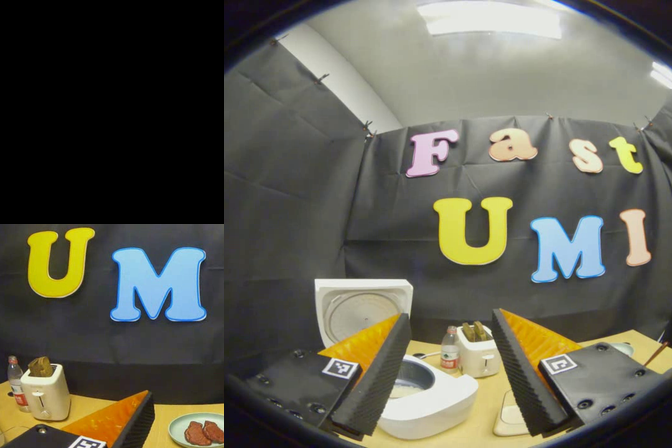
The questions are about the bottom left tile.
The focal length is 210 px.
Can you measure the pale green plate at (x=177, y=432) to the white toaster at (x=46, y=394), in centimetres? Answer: roughly 40.4 centimetres
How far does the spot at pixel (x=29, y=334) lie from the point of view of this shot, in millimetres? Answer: 934 millimetres.
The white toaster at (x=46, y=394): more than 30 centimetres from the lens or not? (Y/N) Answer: Y
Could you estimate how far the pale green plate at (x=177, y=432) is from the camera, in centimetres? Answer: Roughly 53.5 centimetres.
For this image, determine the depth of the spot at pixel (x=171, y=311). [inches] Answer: Around 29.3 inches.
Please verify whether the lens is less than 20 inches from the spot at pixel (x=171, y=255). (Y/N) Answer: N
